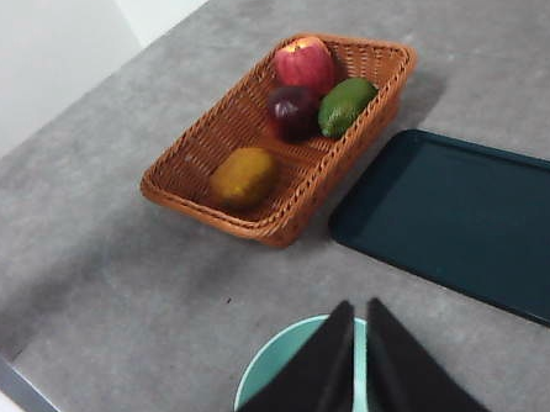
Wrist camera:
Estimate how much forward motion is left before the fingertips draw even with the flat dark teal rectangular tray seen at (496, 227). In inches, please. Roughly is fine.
approx. 14 inches
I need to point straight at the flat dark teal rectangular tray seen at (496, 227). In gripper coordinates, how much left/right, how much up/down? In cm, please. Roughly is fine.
12 centimeters right and 14 centimeters down
